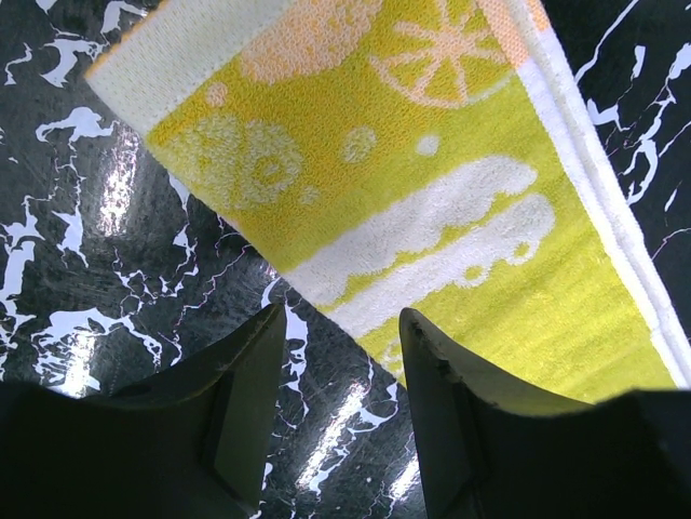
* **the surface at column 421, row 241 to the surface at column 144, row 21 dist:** 0.12 m.
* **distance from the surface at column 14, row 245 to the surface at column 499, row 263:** 0.18 m.
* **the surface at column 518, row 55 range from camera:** 0.14 m.
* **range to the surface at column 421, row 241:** 0.17 m.
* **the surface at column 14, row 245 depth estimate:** 0.15 m.
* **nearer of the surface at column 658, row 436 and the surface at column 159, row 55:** The surface at column 658, row 436.
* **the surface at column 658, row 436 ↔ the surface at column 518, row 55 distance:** 0.14 m.
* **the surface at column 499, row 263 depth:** 0.18 m.
